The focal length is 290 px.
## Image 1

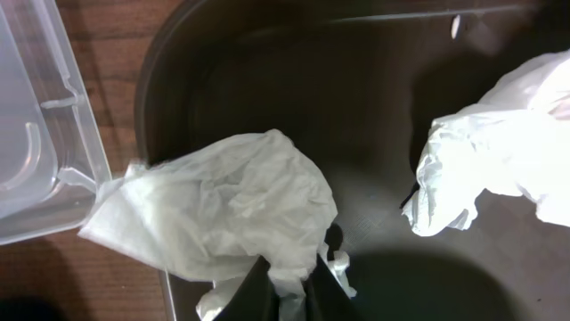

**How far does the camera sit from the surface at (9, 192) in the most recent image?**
Approx. 10.9 cm.

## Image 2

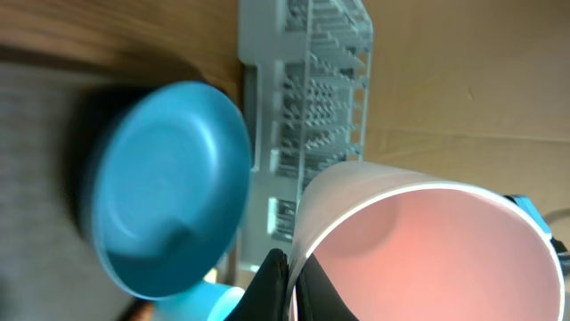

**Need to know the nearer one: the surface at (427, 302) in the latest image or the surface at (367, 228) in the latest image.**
The surface at (427, 302) in the latest image.

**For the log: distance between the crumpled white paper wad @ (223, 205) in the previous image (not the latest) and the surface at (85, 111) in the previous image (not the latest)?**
Approx. 6.6 cm.

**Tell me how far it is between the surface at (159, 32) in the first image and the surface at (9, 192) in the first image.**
Approx. 8.4 cm.

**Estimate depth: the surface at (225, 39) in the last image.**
Approx. 37.1 cm.

